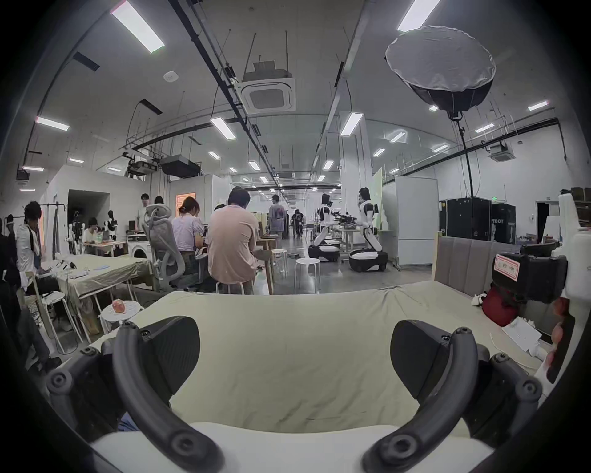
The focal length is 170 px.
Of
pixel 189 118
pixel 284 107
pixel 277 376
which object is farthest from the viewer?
pixel 189 118

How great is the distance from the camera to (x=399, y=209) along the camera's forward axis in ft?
9.577

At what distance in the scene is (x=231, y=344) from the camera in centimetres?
57.5

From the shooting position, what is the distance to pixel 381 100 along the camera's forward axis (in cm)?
417.0

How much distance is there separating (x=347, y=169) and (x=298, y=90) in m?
3.173

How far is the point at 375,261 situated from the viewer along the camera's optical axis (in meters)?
2.895

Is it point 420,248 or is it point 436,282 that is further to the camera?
point 420,248

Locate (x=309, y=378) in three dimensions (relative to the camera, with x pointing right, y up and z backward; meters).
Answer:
(0.042, -0.425, -0.416)

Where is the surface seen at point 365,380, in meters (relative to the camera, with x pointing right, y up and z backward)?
(0.207, -0.425, -0.379)

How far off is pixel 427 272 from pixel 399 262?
616 millimetres

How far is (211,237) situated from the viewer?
4.389 feet

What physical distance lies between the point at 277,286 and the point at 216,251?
1.376 meters

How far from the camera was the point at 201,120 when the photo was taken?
177.27 inches

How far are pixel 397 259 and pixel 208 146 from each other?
8241mm

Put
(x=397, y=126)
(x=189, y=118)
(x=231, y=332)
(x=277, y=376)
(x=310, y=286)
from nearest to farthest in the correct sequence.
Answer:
1. (x=277, y=376)
2. (x=231, y=332)
3. (x=310, y=286)
4. (x=189, y=118)
5. (x=397, y=126)

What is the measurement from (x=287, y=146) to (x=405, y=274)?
7.260m

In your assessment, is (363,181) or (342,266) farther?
(363,181)

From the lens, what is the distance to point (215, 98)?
3.719 meters

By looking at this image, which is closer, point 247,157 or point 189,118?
point 189,118

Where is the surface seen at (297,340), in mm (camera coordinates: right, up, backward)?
(5, -410, -619)

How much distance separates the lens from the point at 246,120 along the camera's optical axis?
3.873 meters

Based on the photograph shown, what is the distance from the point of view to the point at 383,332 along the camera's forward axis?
0.608 m

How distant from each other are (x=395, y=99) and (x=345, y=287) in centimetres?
603.0
